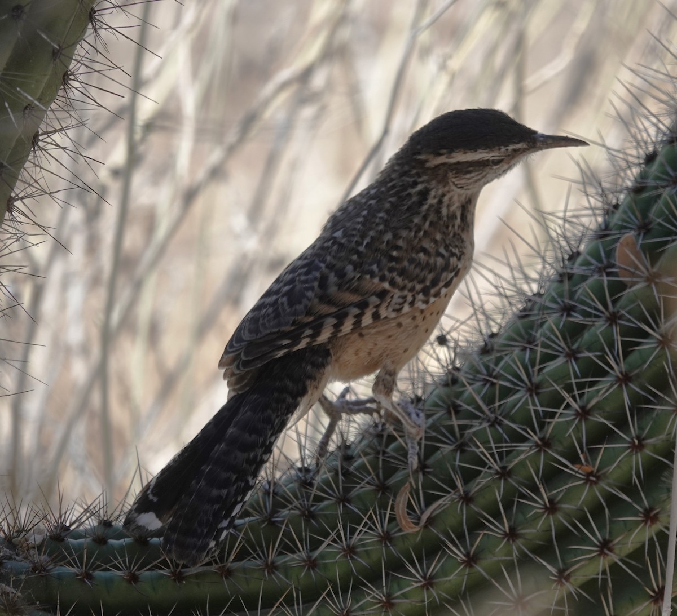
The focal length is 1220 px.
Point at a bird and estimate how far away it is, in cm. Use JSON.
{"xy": [341, 322], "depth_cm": 37.6}
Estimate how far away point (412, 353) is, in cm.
39.9
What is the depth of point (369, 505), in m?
0.342
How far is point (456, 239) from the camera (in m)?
0.404
